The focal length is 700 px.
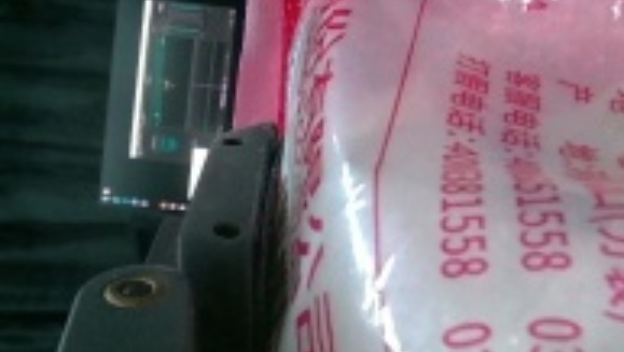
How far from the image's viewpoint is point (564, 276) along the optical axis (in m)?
0.072

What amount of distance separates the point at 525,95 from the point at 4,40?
2.103 metres

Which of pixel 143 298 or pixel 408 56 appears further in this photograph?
pixel 408 56

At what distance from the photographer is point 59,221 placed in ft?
6.745

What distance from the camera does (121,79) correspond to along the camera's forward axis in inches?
65.58

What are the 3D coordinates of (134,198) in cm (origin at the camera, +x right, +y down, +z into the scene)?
(-42.8, 5.5, 170.1)

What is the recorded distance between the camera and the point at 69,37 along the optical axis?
1970 mm

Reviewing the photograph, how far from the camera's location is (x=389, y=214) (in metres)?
0.081

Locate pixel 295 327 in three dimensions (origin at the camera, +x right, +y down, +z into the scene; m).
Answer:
(-0.002, 0.017, 0.080)

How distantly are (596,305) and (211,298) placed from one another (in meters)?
0.043

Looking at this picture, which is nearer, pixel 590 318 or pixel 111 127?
pixel 590 318

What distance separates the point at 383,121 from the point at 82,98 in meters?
2.030

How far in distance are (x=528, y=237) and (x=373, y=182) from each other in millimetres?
19

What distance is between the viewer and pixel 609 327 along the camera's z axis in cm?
6.8

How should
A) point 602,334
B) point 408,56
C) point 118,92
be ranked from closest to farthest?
point 602,334, point 408,56, point 118,92

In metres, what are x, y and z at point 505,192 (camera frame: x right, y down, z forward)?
(0.022, 0.002, 0.081)

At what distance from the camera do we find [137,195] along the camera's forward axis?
1.699 meters

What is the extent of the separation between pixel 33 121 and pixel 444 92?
6.839ft

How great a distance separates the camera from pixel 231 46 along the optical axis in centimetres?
164.5

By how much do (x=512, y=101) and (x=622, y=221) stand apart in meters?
0.027

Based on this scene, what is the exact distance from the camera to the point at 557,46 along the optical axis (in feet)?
0.354

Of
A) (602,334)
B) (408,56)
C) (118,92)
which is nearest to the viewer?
(602,334)

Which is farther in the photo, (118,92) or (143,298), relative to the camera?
(118,92)
